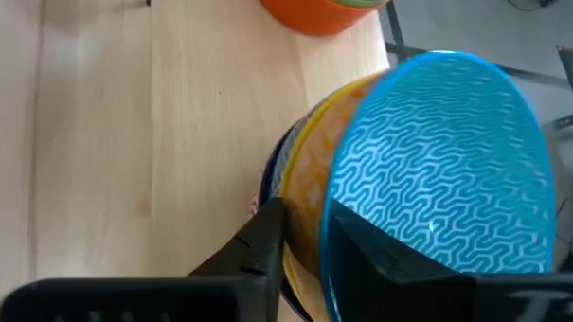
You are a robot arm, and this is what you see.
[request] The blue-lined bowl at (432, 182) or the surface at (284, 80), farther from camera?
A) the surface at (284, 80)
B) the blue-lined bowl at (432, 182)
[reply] A)
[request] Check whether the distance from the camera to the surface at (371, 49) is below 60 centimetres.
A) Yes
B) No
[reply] A)
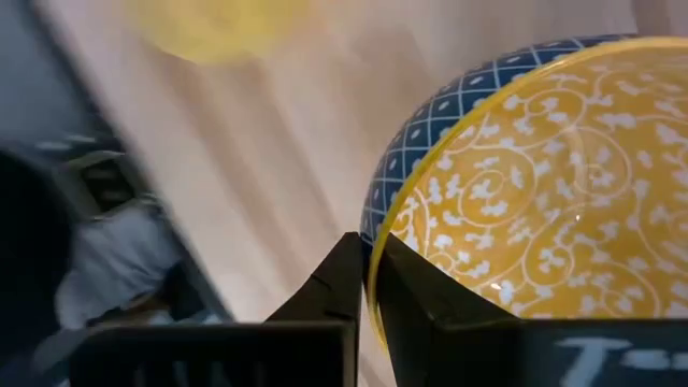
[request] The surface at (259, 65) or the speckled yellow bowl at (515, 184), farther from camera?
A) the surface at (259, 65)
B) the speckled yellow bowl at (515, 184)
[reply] A)
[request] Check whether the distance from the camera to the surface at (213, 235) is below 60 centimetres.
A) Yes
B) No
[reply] A)
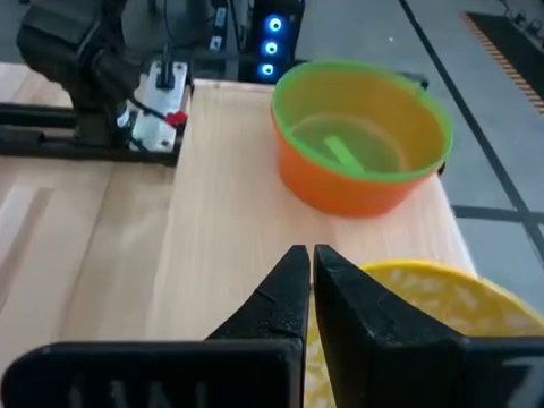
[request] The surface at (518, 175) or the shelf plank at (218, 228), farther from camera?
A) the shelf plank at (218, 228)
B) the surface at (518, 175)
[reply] B)
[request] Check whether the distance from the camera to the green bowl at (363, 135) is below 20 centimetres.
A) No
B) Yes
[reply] A)
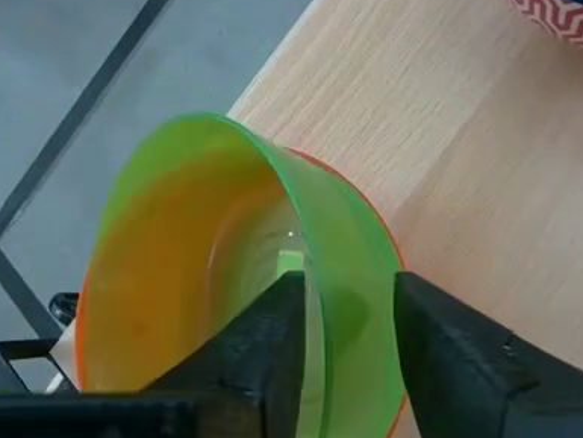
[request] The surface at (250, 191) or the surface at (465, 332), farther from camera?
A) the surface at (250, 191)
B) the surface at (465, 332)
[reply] A)
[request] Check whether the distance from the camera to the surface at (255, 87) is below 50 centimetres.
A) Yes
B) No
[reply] A)
